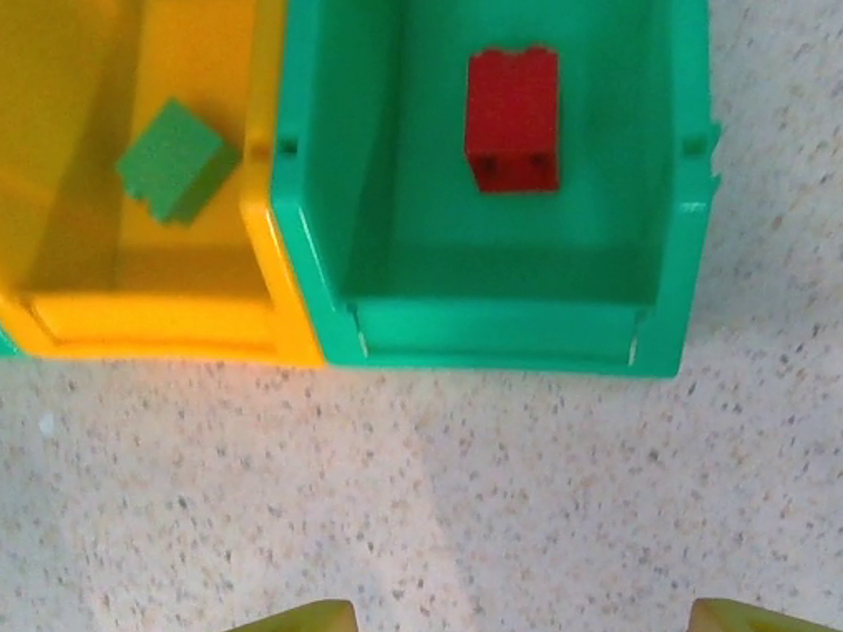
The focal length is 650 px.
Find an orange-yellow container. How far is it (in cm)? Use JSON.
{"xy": [83, 277], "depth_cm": 25.7}
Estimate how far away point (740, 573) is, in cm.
23.2
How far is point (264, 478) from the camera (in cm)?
26.0
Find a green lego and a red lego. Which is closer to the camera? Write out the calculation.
Green lego: at (175, 168), depth ≈ 25.7 cm
Red lego: at (511, 103), depth ≈ 22.2 cm
Depths: 22.2 < 25.7
Closer to the camera: red lego
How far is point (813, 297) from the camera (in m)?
0.238
